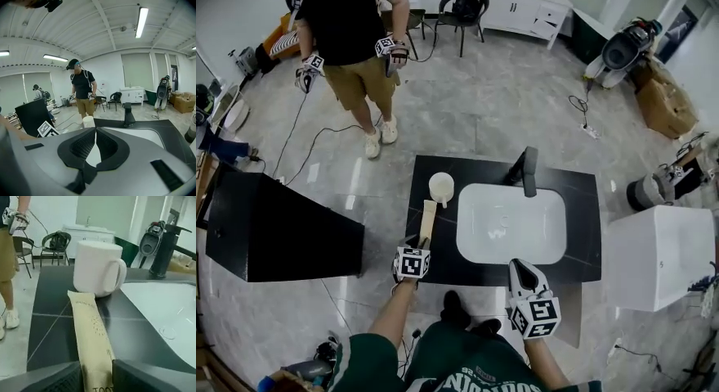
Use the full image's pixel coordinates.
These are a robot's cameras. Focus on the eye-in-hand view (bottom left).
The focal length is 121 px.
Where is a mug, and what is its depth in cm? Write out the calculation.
Pixel: (98, 269)
Endpoints: (74, 266), (126, 272)
Size in the image = √((126 − 74)² + (272 − 266)²) = 52 px
True size ≈ 9.0 cm
Distance from the camera = focal length × true size / size in the image = 121 × 9.0 / 52 = 20.9 cm
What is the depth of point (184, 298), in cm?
40.1
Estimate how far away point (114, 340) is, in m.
0.156
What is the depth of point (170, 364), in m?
0.130
